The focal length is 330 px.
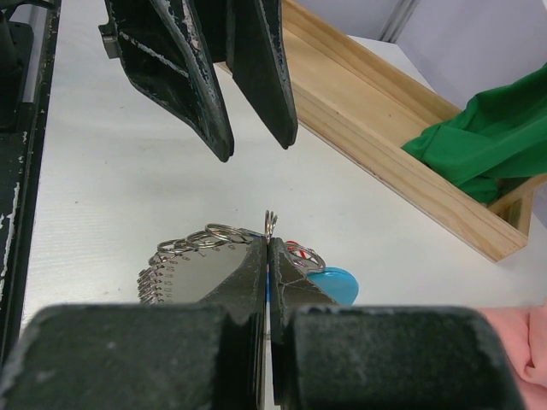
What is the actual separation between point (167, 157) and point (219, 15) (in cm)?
24.2

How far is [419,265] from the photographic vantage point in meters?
0.403

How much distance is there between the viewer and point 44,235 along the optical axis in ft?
0.962

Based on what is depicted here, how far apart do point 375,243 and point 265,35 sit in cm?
31.7

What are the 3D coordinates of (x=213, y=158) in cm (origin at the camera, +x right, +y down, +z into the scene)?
(-7.3, -5.8, 40.5)

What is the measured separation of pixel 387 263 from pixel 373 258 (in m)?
0.019

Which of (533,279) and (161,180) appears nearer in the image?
(161,180)

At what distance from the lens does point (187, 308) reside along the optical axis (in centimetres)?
3.4

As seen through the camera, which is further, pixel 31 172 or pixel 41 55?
pixel 41 55

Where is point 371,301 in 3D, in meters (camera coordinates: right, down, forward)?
(0.104, 0.101, 0.352)

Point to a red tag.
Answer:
(302,255)

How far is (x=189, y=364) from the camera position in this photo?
0.031 m

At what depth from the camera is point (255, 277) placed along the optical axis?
97mm

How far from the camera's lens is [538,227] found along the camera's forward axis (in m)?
0.526

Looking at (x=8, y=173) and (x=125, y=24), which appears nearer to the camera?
(x=125, y=24)

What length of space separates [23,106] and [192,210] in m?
0.224

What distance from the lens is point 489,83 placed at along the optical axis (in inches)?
24.89

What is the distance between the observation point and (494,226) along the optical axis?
419 millimetres
